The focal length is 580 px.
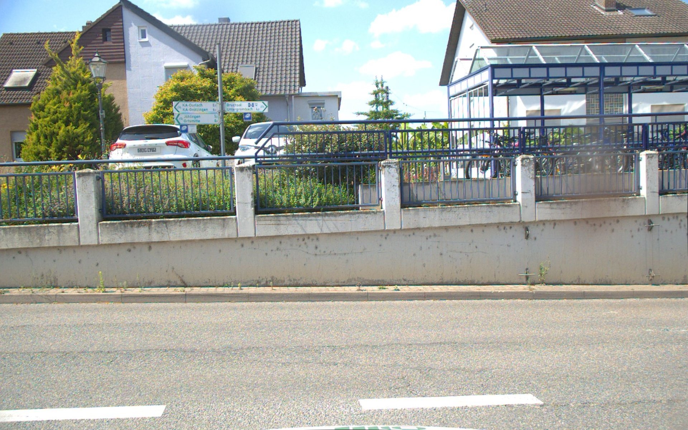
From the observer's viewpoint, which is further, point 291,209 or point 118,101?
point 118,101

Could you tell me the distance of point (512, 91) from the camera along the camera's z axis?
16.0 meters

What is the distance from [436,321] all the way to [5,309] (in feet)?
21.0

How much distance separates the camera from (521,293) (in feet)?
33.7

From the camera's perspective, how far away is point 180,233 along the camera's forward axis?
9.69m

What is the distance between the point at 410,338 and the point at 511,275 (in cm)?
445

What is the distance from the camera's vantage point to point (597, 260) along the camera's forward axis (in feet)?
36.2

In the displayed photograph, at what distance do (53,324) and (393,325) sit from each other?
14.8 ft

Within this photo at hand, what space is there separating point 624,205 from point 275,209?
658 cm

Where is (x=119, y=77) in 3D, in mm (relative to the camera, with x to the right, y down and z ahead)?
(-11625, -6459, 29208)

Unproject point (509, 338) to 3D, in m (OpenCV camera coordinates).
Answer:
(1.95, 1.48, 7.05)

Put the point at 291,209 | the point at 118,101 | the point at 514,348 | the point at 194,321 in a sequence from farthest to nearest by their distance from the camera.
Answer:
the point at 118,101 > the point at 291,209 > the point at 194,321 > the point at 514,348

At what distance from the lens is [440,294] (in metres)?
10.0

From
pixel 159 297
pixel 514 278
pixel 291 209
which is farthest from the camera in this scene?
pixel 514 278

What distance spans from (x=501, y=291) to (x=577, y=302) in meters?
1.28

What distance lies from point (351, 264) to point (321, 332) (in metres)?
3.09

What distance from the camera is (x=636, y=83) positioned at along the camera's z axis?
16.9 m

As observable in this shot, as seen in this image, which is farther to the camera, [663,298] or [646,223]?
[646,223]

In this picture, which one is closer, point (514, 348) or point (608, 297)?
point (514, 348)

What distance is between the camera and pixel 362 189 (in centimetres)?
1049

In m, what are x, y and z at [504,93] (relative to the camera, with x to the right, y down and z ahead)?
(4.23, -3.08, 15.80)

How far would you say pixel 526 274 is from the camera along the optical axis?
10.7 metres

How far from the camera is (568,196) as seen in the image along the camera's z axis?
1105cm
